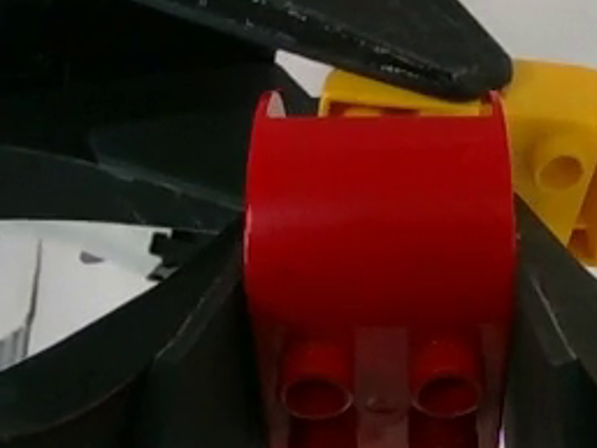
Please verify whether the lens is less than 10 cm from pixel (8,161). no
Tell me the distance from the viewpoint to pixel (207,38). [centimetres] 21.0 cm
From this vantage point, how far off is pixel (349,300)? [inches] 4.5 in
